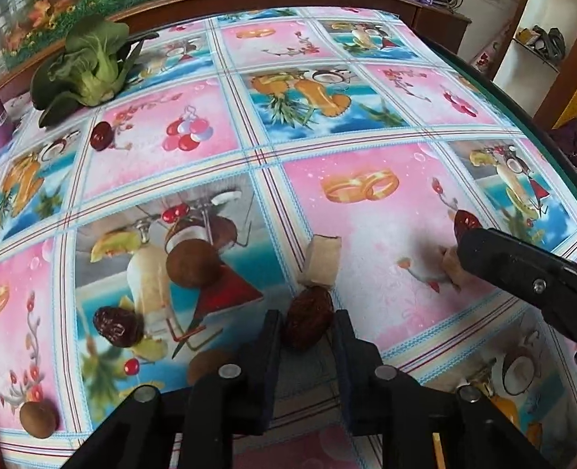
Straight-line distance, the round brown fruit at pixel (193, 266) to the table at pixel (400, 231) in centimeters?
11.4 cm
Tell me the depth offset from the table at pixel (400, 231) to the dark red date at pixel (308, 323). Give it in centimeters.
-4.2 cm
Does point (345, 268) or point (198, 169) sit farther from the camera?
point (198, 169)
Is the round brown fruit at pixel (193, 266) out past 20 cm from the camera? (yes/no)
no
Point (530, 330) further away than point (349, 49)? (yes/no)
no
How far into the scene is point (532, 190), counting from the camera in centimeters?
18.7 cm
